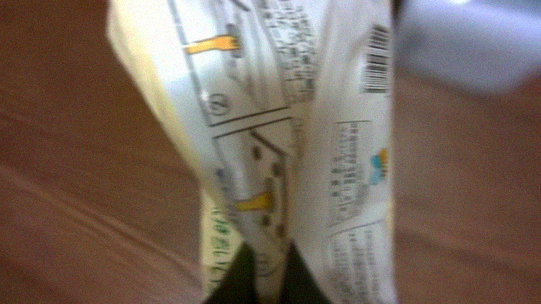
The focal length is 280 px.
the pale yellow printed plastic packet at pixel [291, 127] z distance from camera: 0.084 meters
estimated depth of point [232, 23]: 0.084 meters
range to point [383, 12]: 0.136 meters
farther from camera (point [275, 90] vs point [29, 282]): point [29, 282]
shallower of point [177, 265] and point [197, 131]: point [197, 131]
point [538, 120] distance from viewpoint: 0.201 meters
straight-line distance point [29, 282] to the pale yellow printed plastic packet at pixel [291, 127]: 0.307 meters
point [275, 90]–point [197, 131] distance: 0.027 meters
